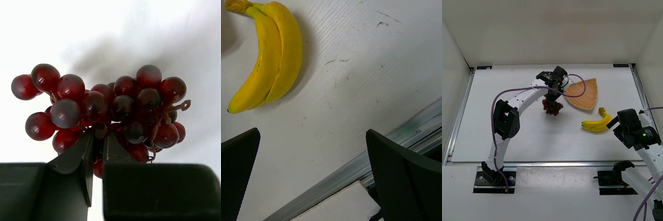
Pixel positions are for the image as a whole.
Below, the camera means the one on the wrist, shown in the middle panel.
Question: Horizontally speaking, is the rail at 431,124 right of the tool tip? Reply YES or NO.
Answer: YES

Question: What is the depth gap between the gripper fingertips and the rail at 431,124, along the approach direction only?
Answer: 0.071m

